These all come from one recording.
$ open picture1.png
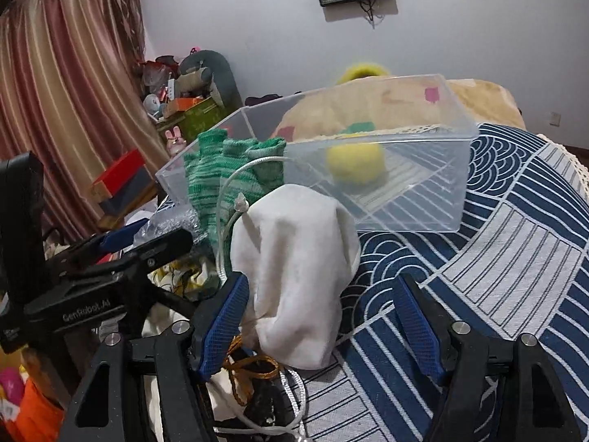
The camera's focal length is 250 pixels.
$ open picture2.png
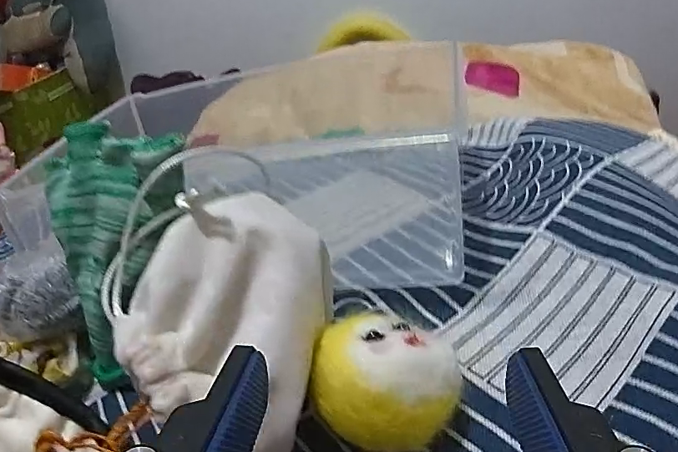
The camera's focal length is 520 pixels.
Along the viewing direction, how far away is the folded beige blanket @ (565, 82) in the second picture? about 29.1 inches
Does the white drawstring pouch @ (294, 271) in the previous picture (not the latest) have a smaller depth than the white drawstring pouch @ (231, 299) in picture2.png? yes
